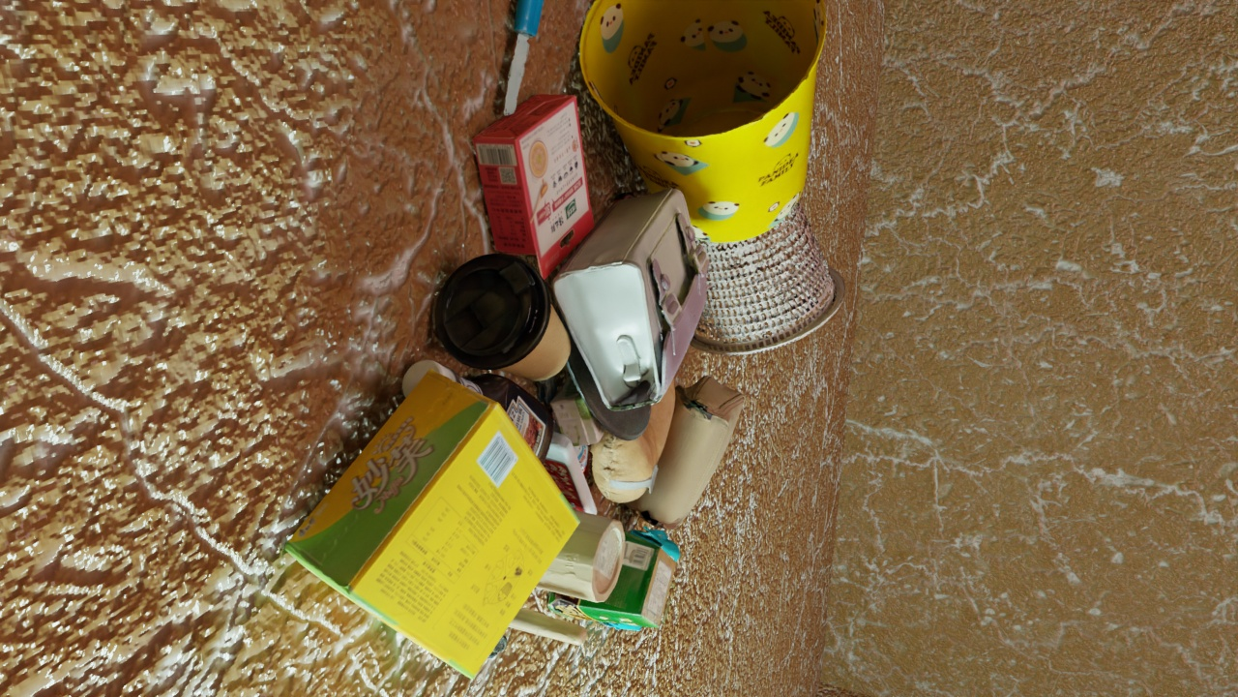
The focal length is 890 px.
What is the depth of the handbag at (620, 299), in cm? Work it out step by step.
Edge pixels: (629, 197), (629, 408)
Actual span across the view ≈ 20.2 cm
Span in pixels = 408 - 197 = 211 px
Depth = focal length · actual span / span in pixels = 890 · 20.2 / 211 = 85.2 cm
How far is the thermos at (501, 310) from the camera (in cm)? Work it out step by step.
Edge pixels: (432, 327), (565, 327)
Actual span across the view ≈ 10.9 cm
Span in pixels = 565 - 432 = 133 px
Depth = focal length · actual span / span in pixels = 890 · 10.9 / 133 = 72.9 cm
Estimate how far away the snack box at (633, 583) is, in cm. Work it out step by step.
Edge pixels: (548, 595), (667, 595)
Actual span across the view ≈ 13.6 cm
Span in pixels = 667 - 548 = 119 px
Depth = focal length · actual span / span in pixels = 890 · 13.6 / 119 = 101.7 cm
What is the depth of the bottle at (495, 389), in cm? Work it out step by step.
Edge pixels: (408, 368), (553, 436)
Actual span across the view ≈ 13.3 cm
Span in pixels = √((553 - 408)² + (436 - 368)²) = 160 px
Depth = focal length · actual span / span in pixels = 890 · 13.3 / 160 = 74.0 cm
